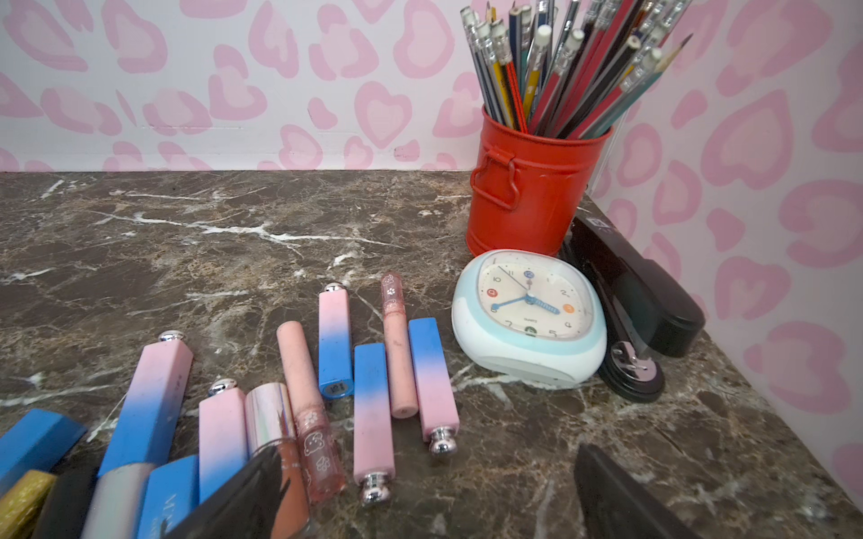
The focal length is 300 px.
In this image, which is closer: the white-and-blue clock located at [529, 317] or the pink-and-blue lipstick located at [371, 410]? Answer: the pink-and-blue lipstick
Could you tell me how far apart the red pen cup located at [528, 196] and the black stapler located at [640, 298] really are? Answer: around 3.8 in
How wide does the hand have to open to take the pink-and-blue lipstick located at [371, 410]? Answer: around 0.8 in
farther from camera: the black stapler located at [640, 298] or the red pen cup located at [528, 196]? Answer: the red pen cup
